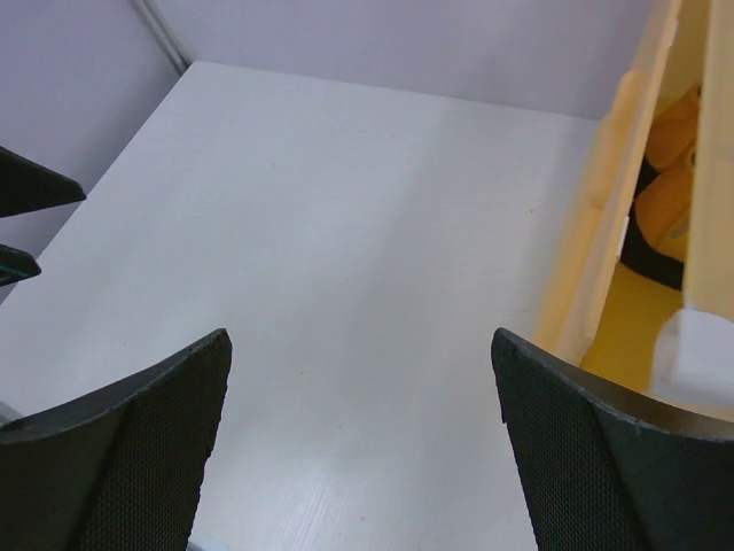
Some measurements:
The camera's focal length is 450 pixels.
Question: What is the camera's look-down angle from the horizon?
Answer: ~60°

